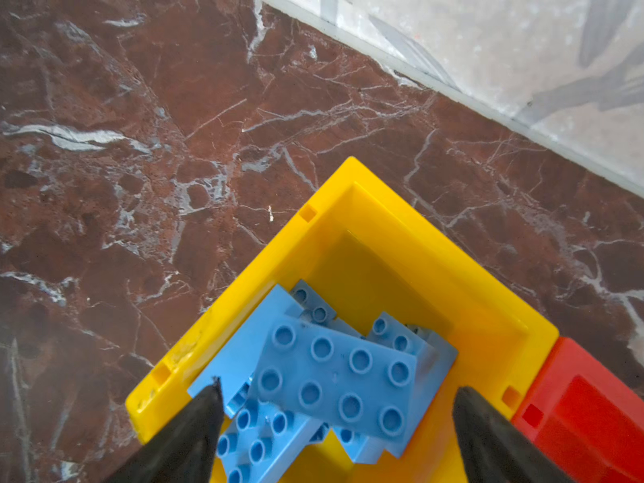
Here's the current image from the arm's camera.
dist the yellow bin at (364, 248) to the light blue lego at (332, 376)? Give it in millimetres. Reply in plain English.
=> The distance is about 102mm.
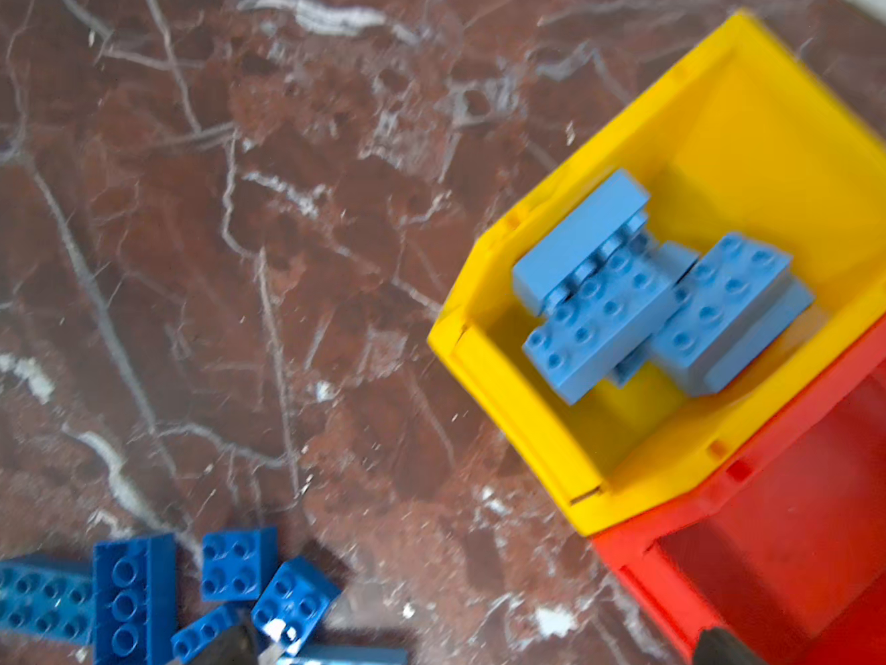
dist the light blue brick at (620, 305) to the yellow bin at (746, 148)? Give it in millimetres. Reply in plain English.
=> The distance is about 98mm.
